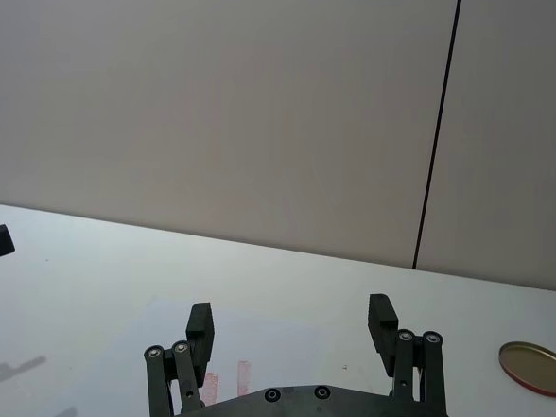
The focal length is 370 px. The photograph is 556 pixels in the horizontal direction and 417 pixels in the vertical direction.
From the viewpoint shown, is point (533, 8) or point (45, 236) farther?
point (45, 236)

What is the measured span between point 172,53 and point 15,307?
0.368 meters

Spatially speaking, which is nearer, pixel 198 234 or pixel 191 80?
pixel 191 80

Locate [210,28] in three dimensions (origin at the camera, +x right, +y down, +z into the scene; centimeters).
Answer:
(-8.6, -23.0, 47.8)

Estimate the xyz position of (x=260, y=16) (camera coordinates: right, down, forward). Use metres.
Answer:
(-0.021, -0.233, 0.454)

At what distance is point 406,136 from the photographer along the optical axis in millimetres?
451

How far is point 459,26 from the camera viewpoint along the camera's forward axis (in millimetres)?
395

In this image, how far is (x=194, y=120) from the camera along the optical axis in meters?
0.531

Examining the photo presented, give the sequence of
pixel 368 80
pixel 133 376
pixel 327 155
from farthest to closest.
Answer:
pixel 327 155
pixel 368 80
pixel 133 376

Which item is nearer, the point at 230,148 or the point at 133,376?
the point at 133,376

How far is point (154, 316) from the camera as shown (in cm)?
41.6

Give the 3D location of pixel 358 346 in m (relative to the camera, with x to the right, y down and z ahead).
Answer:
(0.083, 0.141, 0.377)

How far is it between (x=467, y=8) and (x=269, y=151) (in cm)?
27.8

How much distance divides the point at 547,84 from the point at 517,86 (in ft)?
0.091

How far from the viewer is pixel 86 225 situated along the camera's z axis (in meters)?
0.602

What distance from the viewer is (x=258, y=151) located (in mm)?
518

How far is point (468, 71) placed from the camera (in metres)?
0.407

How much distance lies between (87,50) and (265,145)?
29.2 centimetres

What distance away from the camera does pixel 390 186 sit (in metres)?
0.479

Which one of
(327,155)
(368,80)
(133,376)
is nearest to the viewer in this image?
(133,376)

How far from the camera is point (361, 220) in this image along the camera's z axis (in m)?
0.508

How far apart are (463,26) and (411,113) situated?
0.335ft

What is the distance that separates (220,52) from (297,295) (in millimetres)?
325
